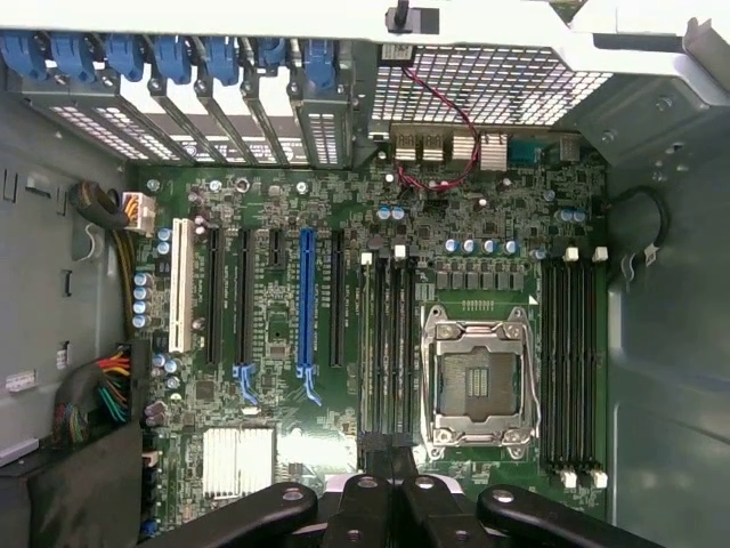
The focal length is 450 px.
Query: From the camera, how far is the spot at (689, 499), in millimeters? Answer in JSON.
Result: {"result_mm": 234}
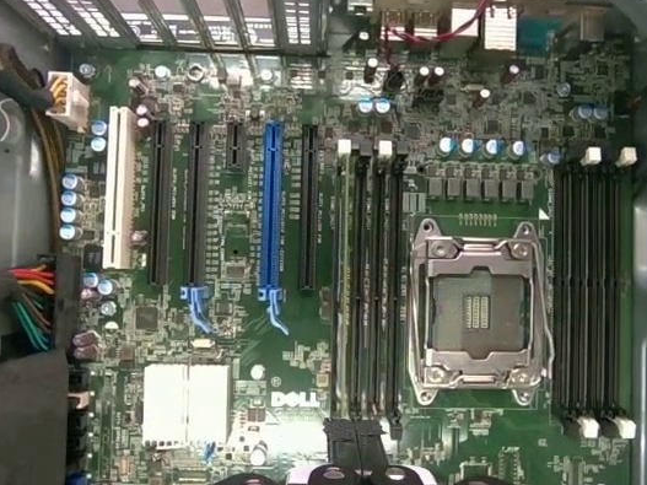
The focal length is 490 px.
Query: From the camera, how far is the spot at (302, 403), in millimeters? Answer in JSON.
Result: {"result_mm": 264}
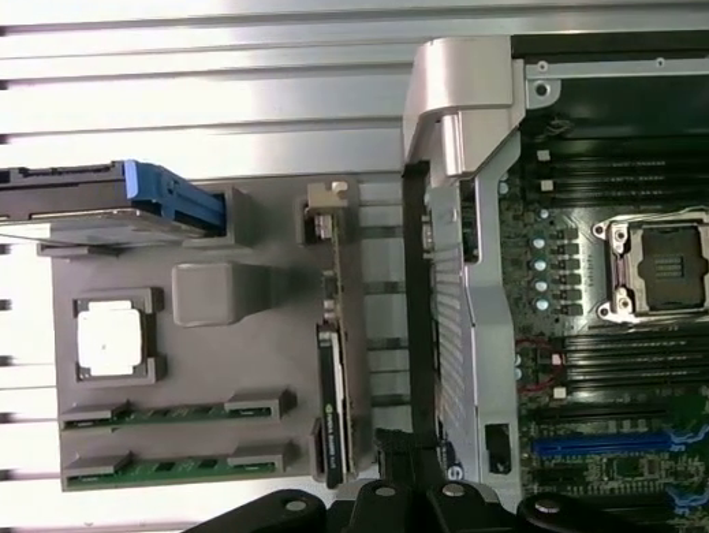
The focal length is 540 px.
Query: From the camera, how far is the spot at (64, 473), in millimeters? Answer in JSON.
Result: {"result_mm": 361}
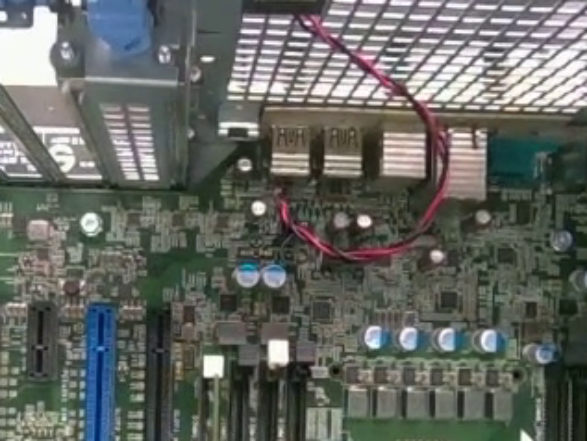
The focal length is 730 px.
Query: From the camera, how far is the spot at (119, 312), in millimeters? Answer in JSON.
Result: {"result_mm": 252}
